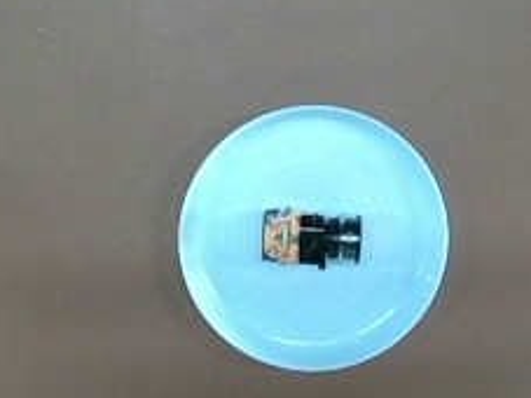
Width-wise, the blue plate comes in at 7 inches.
